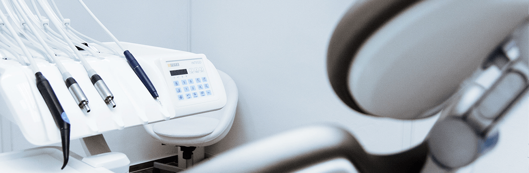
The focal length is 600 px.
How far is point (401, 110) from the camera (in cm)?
58.4
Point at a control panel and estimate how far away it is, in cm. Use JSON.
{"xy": [189, 80], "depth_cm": 149.3}
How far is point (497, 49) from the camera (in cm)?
57.1
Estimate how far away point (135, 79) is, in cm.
137.0
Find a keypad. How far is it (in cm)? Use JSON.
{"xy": [192, 88], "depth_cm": 147.9}
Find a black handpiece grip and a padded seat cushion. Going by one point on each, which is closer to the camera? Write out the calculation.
Black handpiece grip: at (55, 113), depth ≈ 119.7 cm
Padded seat cushion: at (186, 127), depth ≈ 293.5 cm
Compare the depths: 119.7 < 293.5
Closer to the camera: black handpiece grip
